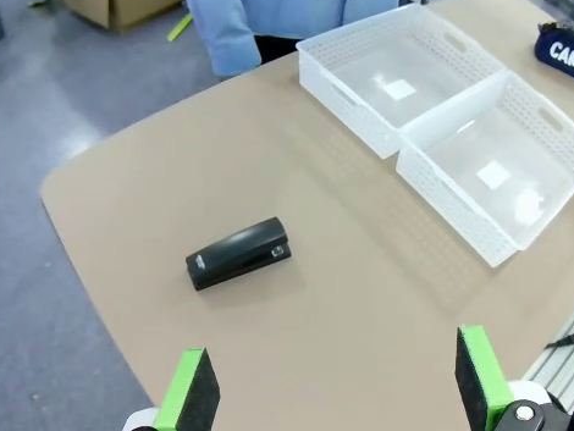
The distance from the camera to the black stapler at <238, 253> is 47.7 centimetres.
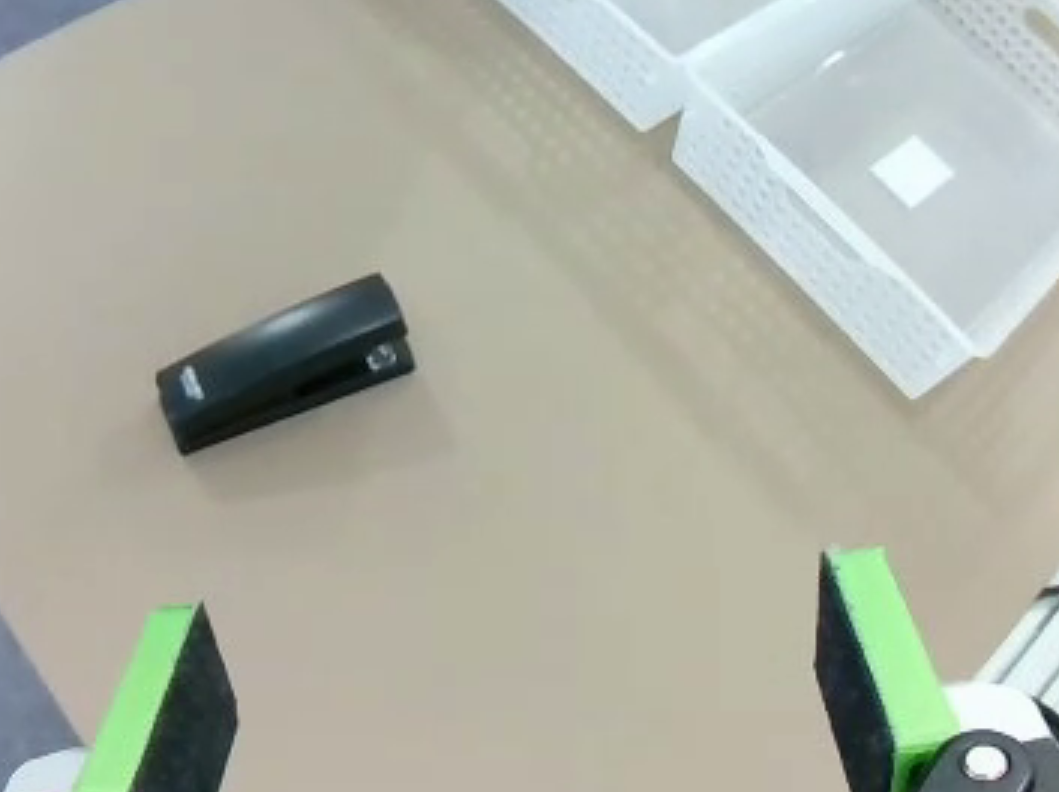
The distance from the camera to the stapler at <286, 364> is 47.6 centimetres.
